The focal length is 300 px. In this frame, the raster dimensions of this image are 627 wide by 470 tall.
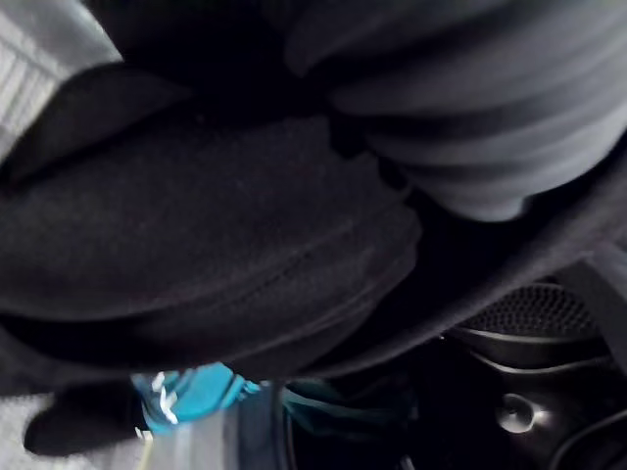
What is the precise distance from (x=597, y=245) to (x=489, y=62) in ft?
0.17

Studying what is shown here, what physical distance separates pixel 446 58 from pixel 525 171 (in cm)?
2.9

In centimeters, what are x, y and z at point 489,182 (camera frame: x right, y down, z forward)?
(3.6, -1.3, 6.3)

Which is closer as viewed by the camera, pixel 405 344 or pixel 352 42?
pixel 352 42

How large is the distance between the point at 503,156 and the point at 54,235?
0.10m

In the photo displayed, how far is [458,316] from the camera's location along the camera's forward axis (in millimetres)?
73

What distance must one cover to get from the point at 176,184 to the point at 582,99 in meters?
0.07

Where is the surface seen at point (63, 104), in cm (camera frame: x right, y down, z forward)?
(-5.6, -3.0, 6.4)

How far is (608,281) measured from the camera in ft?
0.42

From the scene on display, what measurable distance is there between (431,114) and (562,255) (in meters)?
0.04

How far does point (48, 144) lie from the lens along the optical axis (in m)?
0.06

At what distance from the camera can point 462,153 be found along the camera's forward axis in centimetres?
6.0

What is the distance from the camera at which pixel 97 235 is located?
62 millimetres

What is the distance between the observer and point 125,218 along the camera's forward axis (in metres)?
0.06

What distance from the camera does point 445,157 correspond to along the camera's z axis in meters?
0.06

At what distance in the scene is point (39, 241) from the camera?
6.4 centimetres

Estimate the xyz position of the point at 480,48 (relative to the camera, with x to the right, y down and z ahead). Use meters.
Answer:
(0.026, -0.032, 0.049)

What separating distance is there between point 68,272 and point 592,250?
0.12 m

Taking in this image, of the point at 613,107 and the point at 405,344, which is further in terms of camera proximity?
the point at 405,344

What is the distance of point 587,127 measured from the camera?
0.178 feet
